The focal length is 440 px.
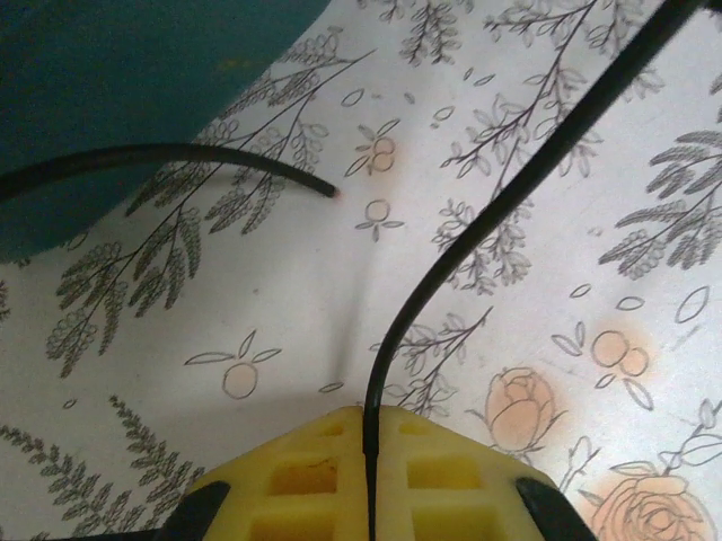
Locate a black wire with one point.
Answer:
[496,203]

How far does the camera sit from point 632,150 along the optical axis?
0.109 m

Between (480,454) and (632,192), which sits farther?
(632,192)

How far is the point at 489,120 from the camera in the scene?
0.111 metres

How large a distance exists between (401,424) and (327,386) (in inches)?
0.98

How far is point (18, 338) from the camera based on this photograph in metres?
0.105

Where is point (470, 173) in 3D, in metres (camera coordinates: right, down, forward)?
(0.026, -0.024, 0.109)

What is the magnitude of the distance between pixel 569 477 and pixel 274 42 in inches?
4.63

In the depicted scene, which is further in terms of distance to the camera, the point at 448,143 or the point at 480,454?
the point at 448,143

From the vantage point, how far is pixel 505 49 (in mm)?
114

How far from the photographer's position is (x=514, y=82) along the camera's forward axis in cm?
11.2

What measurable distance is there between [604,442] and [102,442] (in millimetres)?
116

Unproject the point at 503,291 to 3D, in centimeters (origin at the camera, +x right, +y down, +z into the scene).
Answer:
(3.3, 0.5, 10.5)

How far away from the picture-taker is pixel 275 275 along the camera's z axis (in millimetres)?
106

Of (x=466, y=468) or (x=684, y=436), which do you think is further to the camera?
(x=684, y=436)

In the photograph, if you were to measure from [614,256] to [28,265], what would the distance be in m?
0.143

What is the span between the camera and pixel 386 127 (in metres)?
0.111

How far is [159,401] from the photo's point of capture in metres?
0.102
